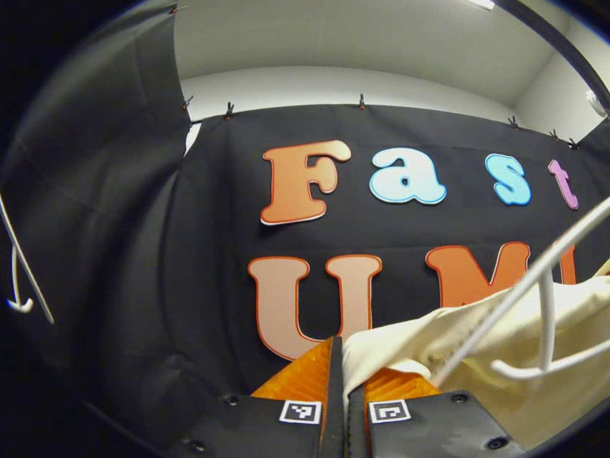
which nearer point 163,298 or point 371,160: Point 163,298.
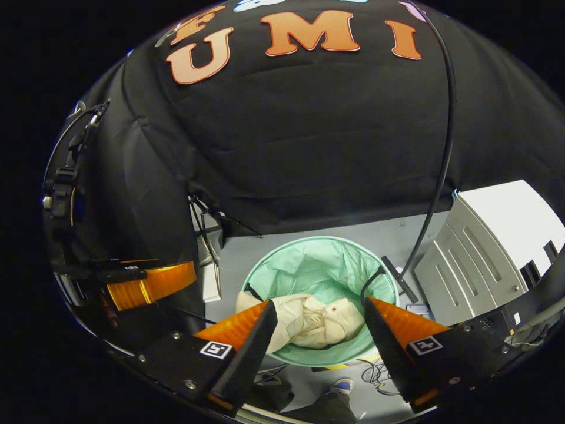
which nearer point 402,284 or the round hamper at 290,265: The round hamper at 290,265.
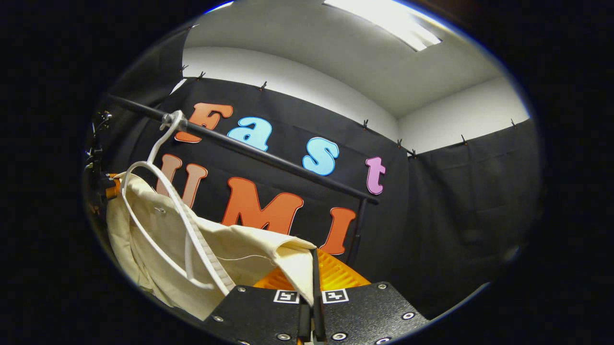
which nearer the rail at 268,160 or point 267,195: The rail at 268,160.
